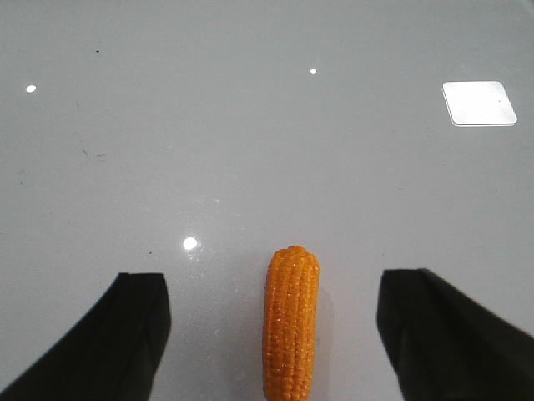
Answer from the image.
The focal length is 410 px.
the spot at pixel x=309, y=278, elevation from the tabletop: 40 mm
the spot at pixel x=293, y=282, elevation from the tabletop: 43 mm
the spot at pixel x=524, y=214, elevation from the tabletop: 0 mm
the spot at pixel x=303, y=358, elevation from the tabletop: 34 mm
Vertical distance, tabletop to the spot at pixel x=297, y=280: 43 mm
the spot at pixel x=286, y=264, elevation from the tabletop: 43 mm
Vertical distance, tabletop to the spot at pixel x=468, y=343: 278 mm
